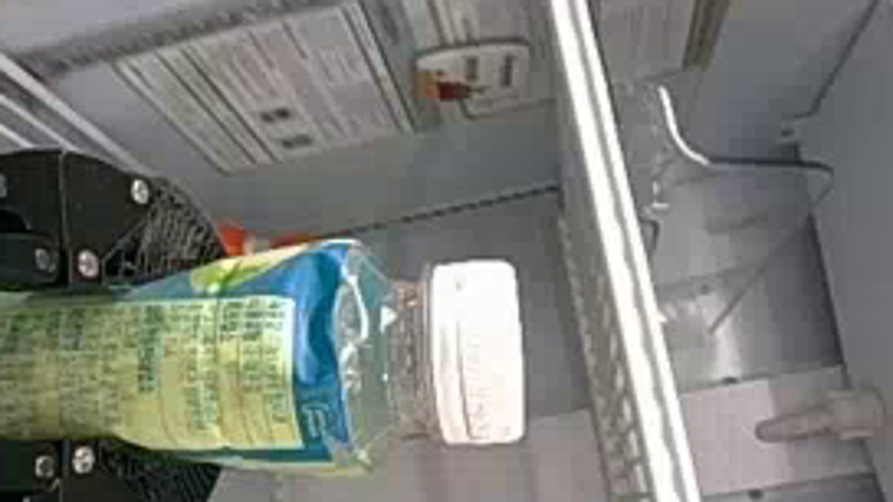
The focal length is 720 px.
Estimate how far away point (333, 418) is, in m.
0.141
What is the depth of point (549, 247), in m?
0.629
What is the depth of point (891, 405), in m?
0.491
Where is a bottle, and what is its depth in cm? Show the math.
Location: (277, 359)
Endpoints: (190, 270), (190, 457)
Size in pixels = 457 - 270 = 187 px
Actual size ≈ 3.9 cm
Depth = focal length × actual size / size in pixels = 720 × 3.9 / 187 = 15.0 cm
